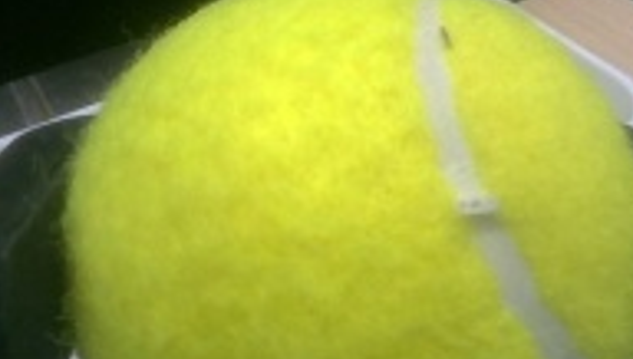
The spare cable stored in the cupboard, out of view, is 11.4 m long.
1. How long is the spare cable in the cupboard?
11.4 m
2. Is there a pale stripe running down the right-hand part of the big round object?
Yes, a pale stripe runs down its right-hand part.
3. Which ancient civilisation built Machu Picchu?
The Inca
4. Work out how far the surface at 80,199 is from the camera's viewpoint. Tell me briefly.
7.4 centimetres.
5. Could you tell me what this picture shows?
It is a blurry close-up of a fuzzy yellow-green tennis ball with a pale seam, with dark areas and whitish edges behind it.
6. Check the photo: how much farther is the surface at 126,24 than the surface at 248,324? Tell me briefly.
111.9 centimetres, approximately.
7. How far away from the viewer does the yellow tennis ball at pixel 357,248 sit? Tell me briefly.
Roughly 6.2 centimetres from the viewpoint.
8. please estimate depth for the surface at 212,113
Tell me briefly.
It's 6.5 centimetres away.
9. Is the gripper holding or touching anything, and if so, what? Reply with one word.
Unclear
